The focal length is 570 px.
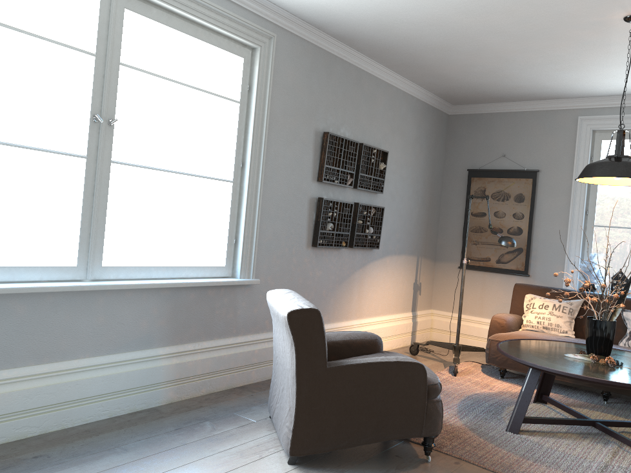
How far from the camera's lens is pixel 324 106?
15.6ft

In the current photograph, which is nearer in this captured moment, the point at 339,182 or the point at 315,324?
the point at 315,324

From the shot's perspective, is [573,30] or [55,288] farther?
[573,30]

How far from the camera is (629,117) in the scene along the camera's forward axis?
5547 mm

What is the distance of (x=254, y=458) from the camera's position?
290 cm

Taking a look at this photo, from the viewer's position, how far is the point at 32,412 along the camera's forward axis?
9.60 ft

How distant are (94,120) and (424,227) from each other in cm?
412

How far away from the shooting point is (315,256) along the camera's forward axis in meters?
4.81

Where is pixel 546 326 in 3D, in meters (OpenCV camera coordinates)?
(2.07, 0.80, 5.13)

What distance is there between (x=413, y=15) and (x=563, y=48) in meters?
1.30

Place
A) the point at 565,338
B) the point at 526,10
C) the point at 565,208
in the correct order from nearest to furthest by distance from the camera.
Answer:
the point at 526,10
the point at 565,338
the point at 565,208

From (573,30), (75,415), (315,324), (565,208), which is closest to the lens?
(315,324)

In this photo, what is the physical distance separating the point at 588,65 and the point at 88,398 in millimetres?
4511

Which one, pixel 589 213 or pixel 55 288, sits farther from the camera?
pixel 589 213

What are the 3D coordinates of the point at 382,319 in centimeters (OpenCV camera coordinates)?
(68, 84, 578)

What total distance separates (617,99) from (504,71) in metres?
1.36

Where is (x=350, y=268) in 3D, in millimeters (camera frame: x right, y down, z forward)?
(324, 291, 5267)

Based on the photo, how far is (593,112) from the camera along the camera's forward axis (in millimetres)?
5777

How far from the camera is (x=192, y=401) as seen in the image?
370 centimetres

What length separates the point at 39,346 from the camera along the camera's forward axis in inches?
116

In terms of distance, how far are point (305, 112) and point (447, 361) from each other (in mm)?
2804

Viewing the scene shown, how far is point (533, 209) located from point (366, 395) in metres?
3.93

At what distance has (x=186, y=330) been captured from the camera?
3742mm
